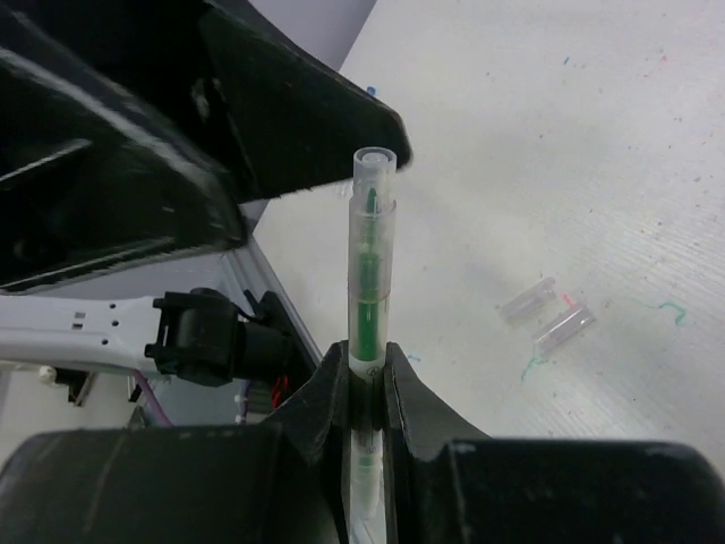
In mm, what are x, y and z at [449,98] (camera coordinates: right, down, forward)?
(77, -179, 439)

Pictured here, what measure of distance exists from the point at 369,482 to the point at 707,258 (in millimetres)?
229

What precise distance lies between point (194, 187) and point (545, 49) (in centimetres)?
38.4

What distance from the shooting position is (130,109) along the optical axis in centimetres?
7.6

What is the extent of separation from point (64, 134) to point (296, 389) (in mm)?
426

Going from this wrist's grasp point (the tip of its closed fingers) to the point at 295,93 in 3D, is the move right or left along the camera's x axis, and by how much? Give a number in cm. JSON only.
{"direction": "left", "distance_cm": 1.8}

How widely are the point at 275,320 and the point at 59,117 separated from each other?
0.48 meters

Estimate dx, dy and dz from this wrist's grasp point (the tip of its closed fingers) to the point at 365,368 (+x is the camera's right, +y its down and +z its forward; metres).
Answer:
(0.000, 0.005, -0.038)

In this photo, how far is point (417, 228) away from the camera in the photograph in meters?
0.42

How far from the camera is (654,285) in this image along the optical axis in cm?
26.0

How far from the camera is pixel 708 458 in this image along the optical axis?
221 mm

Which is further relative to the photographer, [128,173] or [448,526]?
[128,173]

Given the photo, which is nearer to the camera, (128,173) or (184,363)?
(128,173)

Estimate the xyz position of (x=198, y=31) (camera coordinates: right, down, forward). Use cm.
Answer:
(-4.9, -7.0, 12.5)

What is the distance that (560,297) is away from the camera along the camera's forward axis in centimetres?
30.0

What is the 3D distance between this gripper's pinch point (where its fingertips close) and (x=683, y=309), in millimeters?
200

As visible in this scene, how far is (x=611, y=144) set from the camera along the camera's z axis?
0.30 metres

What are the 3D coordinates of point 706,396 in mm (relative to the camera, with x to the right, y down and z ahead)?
(173, 61, 228)

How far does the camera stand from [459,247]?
379mm

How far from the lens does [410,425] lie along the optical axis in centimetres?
8.1

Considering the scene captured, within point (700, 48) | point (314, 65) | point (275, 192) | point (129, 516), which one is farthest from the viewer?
point (700, 48)

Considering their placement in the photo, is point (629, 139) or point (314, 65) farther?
point (629, 139)

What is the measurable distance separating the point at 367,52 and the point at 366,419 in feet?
1.88

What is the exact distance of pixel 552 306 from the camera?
30.3cm

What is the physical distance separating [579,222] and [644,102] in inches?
3.48

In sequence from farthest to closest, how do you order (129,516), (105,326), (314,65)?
1. (105,326)
2. (314,65)
3. (129,516)

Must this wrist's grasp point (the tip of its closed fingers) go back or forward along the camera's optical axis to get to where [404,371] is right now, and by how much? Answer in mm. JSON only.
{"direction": "back", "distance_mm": 34}
